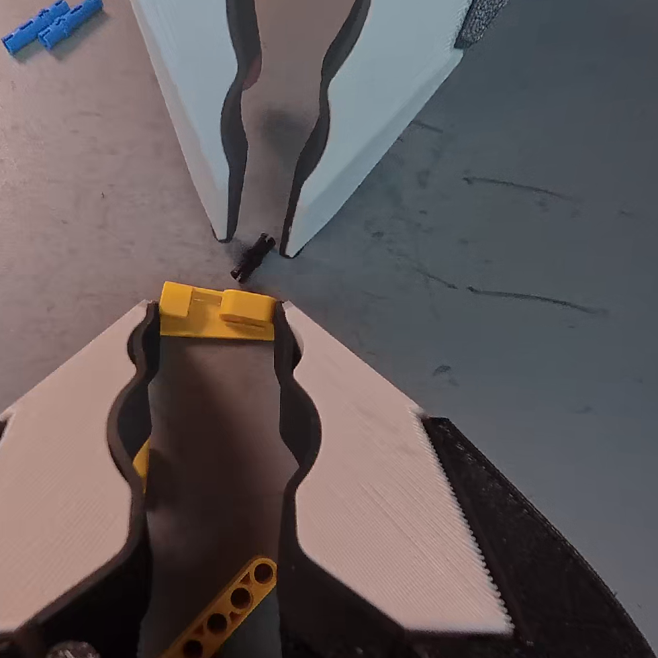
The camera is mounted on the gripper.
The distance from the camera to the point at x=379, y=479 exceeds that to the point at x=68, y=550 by 2.1 centimetres.
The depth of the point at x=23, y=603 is 5.7 centimetres.
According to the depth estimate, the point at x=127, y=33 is 17.4 centimetres from the camera.
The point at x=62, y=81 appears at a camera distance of 16.3 centimetres.
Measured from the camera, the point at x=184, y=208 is 16.0 centimetres away.
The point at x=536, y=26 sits 21.2 centimetres from the camera.
